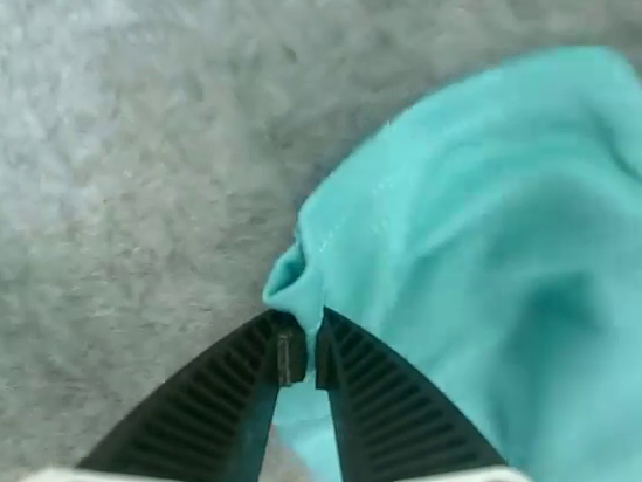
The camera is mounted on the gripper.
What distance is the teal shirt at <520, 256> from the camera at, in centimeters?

approximately 14.0 centimeters

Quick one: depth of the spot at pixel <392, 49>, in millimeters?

approximately 123 millimeters

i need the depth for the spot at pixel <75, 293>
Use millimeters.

approximately 156 millimeters

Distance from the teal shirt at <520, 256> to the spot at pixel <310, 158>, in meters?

approximately 0.062 meters

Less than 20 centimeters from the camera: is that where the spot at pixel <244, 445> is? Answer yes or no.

yes

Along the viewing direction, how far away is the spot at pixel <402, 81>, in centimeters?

approximately 12.6 centimeters

